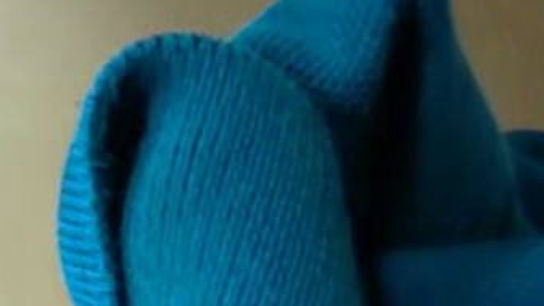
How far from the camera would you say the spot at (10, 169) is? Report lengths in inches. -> approximately 10.7 inches
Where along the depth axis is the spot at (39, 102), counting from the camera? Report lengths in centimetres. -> approximately 27.7 centimetres
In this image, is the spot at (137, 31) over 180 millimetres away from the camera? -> yep
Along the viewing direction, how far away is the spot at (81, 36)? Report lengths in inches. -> approximately 11.1 inches
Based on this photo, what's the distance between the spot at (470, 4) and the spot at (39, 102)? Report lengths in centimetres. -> approximately 26.4 centimetres
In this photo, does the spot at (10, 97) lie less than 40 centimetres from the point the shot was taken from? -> yep
